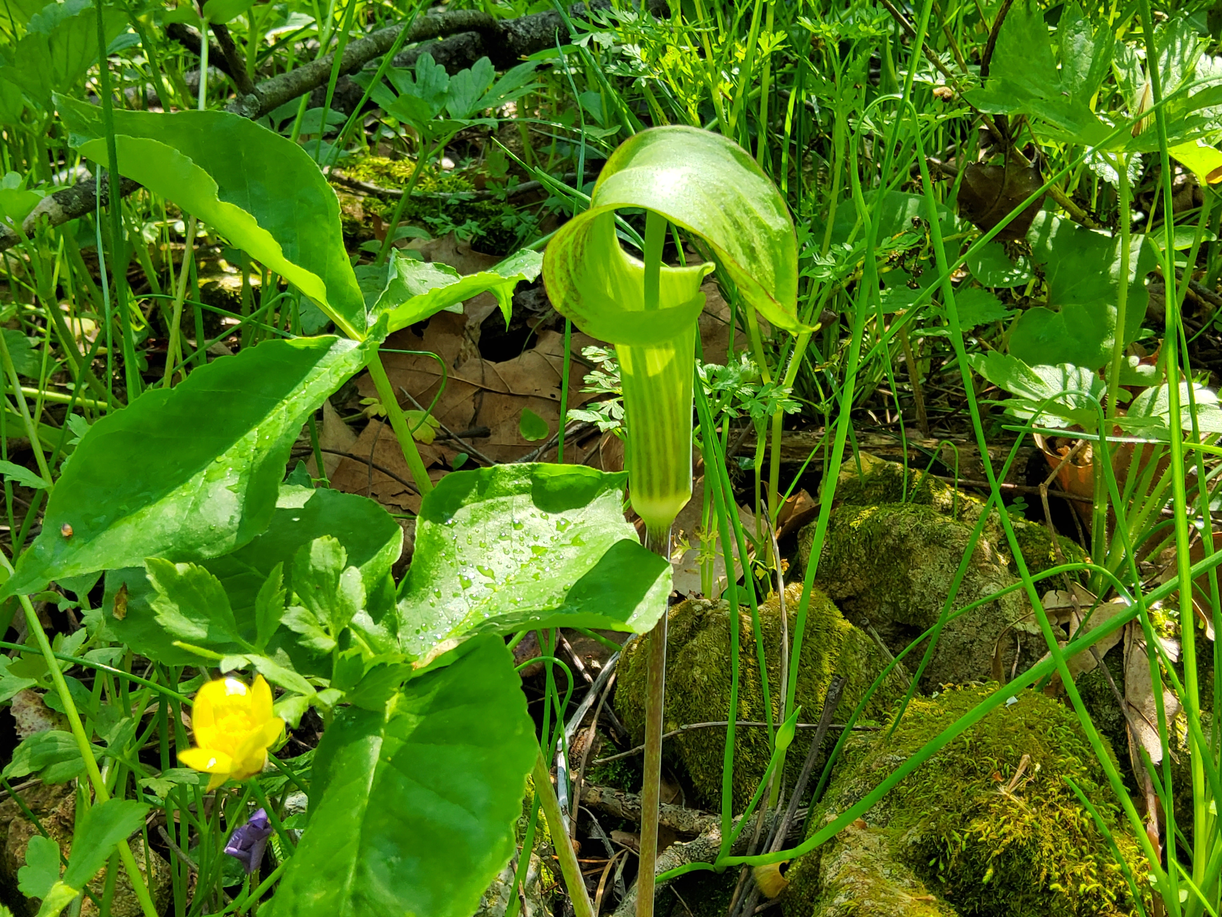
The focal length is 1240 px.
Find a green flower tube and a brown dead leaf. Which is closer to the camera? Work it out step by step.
Green flower tube: pixel (671, 317), depth ≈ 22.9 cm
Brown dead leaf: pixel (1145, 696), depth ≈ 40.0 cm
Compare the depths: 22.9 < 40.0
Closer to the camera: green flower tube
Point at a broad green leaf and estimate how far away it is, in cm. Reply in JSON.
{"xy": [237, 193], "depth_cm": 27.6}
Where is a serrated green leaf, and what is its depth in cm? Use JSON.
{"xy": [188, 462], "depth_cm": 25.4}
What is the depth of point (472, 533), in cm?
27.4
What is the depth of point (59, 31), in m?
0.419
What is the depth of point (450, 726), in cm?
23.8
